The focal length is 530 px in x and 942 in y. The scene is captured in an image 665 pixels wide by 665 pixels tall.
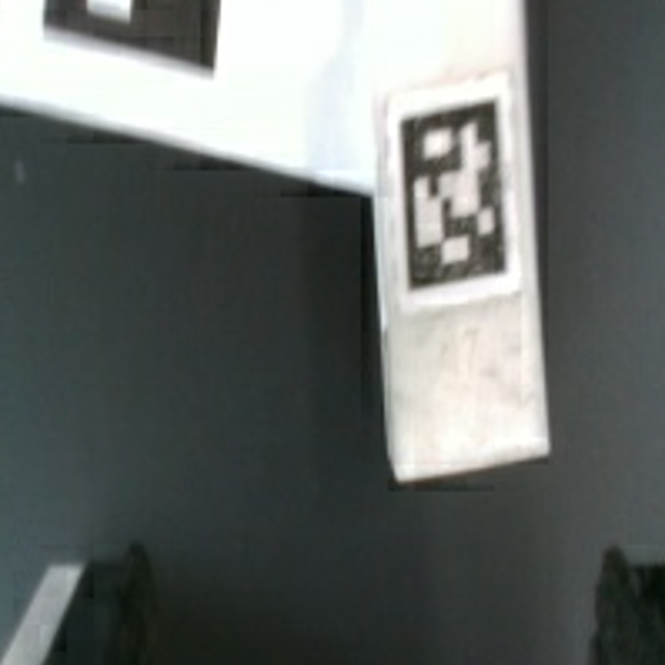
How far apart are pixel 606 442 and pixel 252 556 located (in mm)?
92

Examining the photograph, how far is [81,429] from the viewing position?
141mm

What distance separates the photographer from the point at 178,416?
0.458 ft

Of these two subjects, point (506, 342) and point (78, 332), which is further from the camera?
point (78, 332)

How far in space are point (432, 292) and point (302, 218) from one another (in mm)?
44

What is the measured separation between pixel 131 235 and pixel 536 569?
11.5 cm

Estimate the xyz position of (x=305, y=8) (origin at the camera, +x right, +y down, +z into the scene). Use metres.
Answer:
(-0.007, -0.048, 0.139)

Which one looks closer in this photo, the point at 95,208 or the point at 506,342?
the point at 506,342

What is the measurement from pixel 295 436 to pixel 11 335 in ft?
0.255

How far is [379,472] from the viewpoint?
136mm

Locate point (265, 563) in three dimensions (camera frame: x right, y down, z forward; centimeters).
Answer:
(-1.7, 3.4, 13.7)

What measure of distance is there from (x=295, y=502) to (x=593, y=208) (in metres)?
0.087

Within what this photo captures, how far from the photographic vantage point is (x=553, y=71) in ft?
0.443

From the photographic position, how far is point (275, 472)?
0.452 ft

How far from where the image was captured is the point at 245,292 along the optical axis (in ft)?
0.457

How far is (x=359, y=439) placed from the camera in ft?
0.448

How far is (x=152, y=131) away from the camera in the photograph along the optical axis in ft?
0.463

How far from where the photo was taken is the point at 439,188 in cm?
10.7

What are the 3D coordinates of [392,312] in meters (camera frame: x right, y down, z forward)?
(0.012, -0.002, 0.107)

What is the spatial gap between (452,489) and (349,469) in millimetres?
27
